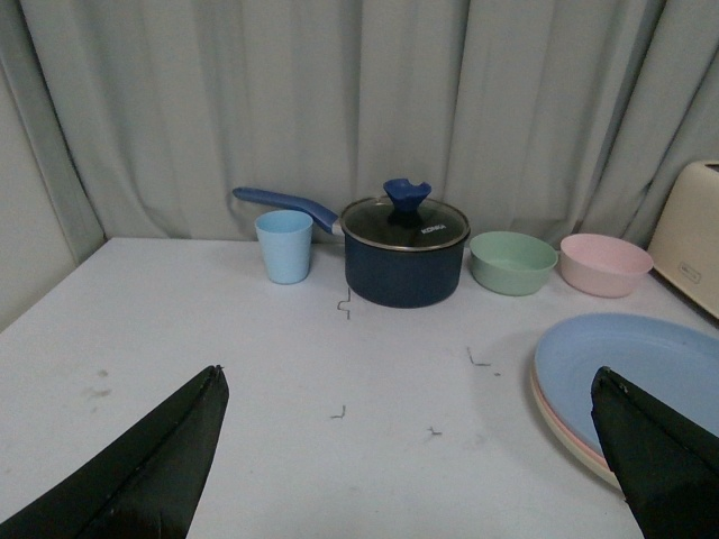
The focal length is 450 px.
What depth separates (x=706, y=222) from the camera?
0.566 m

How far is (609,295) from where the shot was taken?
60.6 cm

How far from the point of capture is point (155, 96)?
58.1cm

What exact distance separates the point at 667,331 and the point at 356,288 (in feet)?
1.185

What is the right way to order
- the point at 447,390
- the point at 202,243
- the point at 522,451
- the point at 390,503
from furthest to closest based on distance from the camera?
the point at 202,243
the point at 447,390
the point at 522,451
the point at 390,503

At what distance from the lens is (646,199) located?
25.77 inches

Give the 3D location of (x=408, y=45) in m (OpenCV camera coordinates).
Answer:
(0.059, -0.276, 0.533)

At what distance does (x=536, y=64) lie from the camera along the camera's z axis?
1.774 feet

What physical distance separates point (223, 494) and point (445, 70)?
20.33 inches

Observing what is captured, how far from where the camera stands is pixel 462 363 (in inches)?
19.30

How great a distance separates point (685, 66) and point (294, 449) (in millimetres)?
630

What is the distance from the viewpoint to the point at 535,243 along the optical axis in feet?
2.130

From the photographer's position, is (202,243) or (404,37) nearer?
(404,37)

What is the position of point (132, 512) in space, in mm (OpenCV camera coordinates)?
(-34, 36, 67)

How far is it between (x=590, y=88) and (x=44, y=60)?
2.259 feet

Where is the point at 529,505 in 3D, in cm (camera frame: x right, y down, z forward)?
(13.4, 18.1, 35.0)

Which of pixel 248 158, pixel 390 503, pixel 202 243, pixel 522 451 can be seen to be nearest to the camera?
pixel 390 503

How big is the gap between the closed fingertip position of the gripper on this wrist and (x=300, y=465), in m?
0.315

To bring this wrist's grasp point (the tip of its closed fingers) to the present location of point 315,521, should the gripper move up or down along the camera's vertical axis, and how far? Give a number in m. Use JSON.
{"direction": "down", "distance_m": 0.164}

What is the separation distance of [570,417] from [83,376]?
47.4cm

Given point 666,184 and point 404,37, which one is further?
point 666,184

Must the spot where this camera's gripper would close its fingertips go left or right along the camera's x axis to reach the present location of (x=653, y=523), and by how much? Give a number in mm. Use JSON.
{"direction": "right", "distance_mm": 46}

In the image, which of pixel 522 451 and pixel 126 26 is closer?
pixel 522 451

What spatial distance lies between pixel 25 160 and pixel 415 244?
0.494 m

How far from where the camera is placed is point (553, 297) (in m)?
0.606

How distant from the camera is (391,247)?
0.527m

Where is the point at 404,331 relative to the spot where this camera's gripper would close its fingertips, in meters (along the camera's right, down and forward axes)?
(0.046, 0.045, 0.436)
